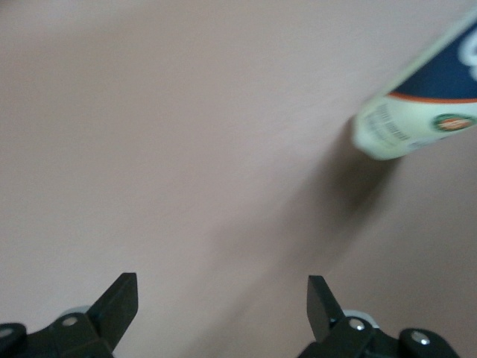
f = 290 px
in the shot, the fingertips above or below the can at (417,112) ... below
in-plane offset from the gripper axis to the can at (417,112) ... right by 15.7cm; up by 11.3cm
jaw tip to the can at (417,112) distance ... 21.1cm
